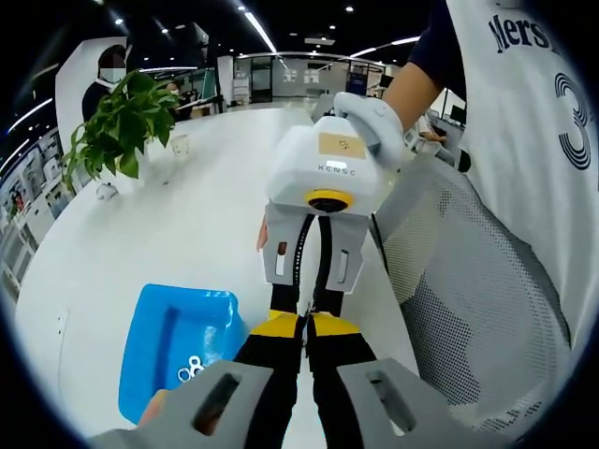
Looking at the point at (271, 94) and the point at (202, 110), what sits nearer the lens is the point at (202, 110).
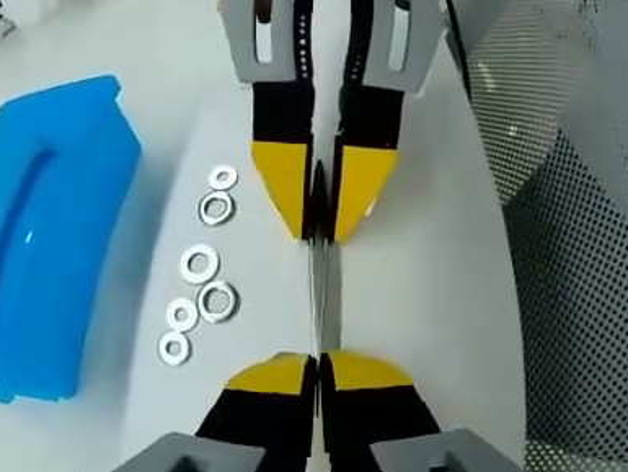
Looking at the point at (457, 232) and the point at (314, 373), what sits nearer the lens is the point at (314, 373).
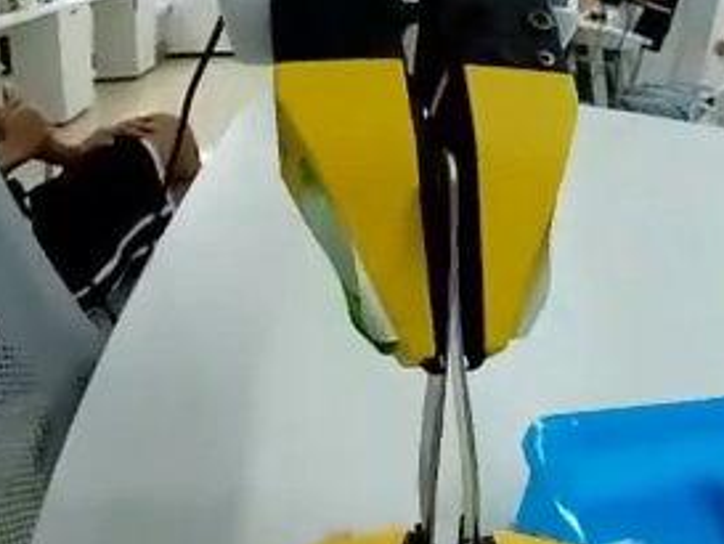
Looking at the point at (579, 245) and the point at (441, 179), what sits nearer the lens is the point at (441, 179).
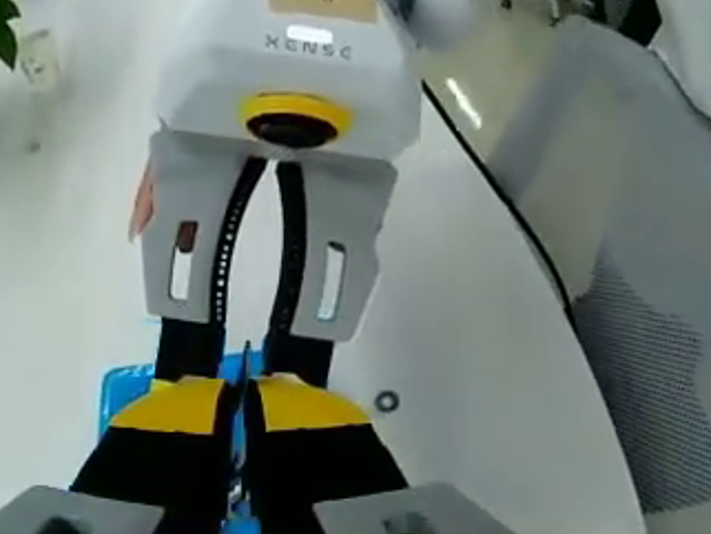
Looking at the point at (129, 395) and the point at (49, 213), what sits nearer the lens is the point at (129, 395).
